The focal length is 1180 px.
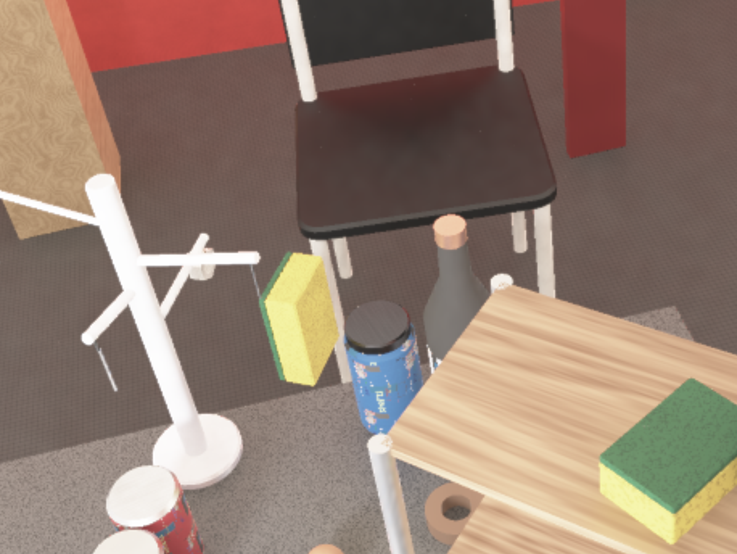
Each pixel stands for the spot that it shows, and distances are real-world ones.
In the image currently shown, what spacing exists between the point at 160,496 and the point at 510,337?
46.9cm

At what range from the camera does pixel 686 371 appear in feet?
2.64

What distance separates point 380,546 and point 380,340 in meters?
0.21

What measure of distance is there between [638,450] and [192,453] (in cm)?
70.5

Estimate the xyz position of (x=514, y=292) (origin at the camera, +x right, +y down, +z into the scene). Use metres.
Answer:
(0.109, 0.011, 0.884)

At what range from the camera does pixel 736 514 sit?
0.71 meters

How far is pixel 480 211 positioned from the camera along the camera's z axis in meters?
1.94

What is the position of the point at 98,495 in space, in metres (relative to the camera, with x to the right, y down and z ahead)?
(-0.299, 0.242, 1.317)

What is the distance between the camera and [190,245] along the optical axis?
2699 mm

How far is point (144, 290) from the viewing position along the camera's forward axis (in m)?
1.16

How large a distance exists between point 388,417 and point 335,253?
4.058ft

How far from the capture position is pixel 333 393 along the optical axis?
1.38 metres

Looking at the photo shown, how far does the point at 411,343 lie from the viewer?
1.24 meters

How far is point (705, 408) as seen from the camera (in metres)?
0.73

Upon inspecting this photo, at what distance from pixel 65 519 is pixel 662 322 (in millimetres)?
715

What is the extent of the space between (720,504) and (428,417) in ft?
0.65

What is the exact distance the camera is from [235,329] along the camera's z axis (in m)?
2.47

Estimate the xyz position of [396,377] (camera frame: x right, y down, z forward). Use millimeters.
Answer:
(30, 106, 1250)
